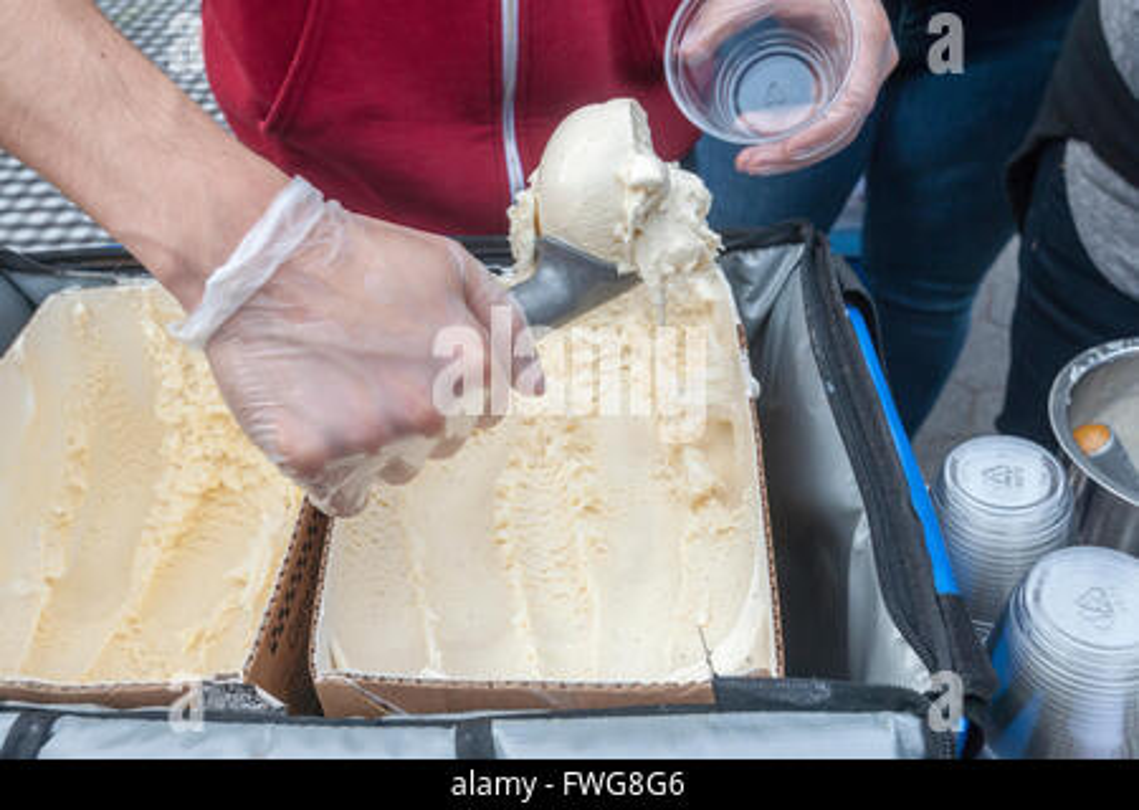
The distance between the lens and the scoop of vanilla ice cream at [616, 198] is 46.0 cm.
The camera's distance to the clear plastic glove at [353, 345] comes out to 41.2 cm.
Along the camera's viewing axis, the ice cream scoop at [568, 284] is 46.1 cm out.
